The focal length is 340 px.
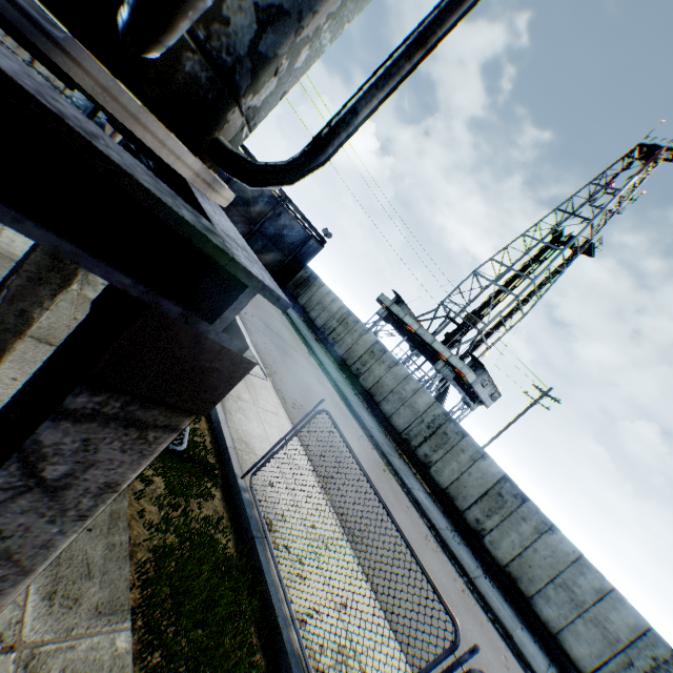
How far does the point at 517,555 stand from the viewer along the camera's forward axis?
46.2 ft

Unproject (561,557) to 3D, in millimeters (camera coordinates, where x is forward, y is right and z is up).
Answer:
(13336, 8898, -8773)

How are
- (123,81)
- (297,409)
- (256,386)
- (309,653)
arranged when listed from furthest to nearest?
1. (297,409)
2. (256,386)
3. (309,653)
4. (123,81)

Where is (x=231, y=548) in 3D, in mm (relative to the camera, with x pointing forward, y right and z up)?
(5234, -1628, -3296)

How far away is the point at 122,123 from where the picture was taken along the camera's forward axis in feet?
3.30

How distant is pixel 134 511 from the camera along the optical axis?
446cm

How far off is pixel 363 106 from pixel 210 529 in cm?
563

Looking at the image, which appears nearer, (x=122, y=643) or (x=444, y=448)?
(x=122, y=643)

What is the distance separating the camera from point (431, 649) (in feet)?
24.0

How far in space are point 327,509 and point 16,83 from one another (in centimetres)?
872

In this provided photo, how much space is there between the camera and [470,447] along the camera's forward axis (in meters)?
16.9

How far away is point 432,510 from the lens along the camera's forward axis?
48.8ft

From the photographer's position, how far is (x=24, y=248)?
259 inches

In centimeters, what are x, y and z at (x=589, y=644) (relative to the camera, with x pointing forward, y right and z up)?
(1195, 898, -1092)

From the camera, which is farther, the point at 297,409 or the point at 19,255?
the point at 297,409

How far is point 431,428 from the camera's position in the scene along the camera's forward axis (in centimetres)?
1842

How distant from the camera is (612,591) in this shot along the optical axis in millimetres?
12203

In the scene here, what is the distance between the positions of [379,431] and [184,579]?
49.6 ft

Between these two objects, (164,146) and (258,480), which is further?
(258,480)

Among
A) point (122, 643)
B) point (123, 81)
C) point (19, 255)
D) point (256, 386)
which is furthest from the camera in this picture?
point (256, 386)

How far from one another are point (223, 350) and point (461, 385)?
109 feet

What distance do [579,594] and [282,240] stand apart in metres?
27.0

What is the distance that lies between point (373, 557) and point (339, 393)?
35.5ft
